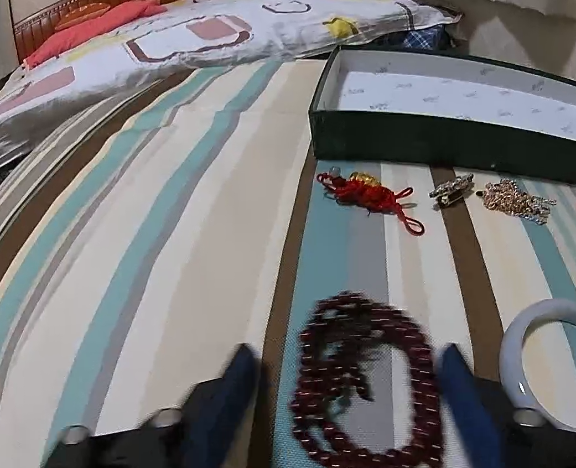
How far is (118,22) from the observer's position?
1.50m

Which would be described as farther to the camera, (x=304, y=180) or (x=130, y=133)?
(x=130, y=133)

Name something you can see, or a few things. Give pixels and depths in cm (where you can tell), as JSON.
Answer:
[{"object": "patterned quilt", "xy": [128, 53], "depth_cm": 55.2}, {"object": "dark red bead necklace", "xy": [366, 401]}, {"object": "pale jade bangle", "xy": [565, 365]}]

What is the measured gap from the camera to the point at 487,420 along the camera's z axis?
65mm

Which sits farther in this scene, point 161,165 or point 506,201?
point 161,165

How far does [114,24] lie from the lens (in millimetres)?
1499

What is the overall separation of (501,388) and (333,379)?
58mm

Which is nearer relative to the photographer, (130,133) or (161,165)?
(161,165)

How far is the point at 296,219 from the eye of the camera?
0.589ft

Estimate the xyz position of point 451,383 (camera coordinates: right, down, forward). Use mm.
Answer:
(51, 48, 92)

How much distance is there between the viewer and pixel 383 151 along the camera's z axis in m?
0.21

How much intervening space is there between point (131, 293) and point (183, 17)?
0.91m

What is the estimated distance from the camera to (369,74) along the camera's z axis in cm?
35.1

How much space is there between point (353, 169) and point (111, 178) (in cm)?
18.5

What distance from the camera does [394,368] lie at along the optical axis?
11.3cm

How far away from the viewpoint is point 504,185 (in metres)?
0.18

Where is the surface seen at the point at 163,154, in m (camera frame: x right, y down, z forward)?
(-0.101, -0.064, 0.256)

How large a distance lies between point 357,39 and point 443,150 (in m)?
0.65
